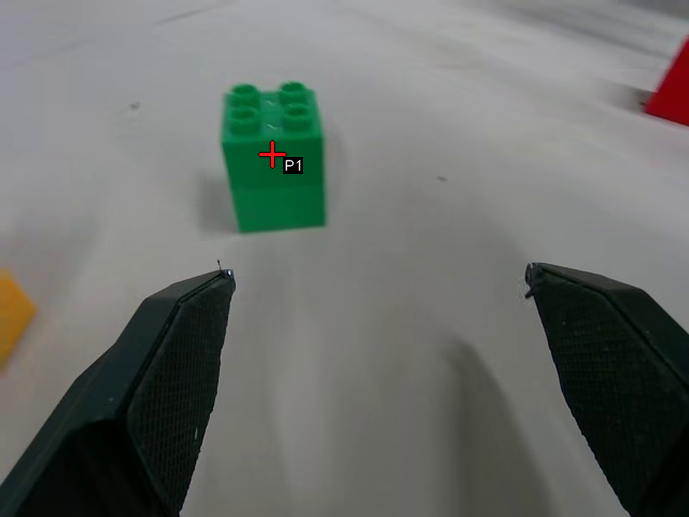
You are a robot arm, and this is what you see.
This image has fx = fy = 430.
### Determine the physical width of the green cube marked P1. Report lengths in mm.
30 mm

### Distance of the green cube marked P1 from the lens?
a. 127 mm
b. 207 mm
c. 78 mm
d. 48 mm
a

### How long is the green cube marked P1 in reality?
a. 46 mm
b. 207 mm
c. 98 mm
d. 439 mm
a

